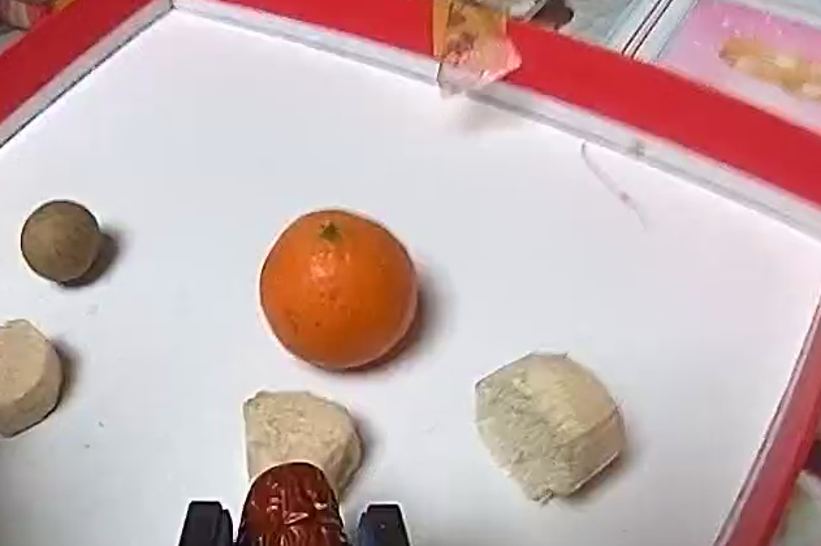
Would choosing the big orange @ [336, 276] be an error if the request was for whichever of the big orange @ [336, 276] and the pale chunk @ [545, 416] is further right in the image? yes
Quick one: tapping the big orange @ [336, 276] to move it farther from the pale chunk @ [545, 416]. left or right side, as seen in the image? right
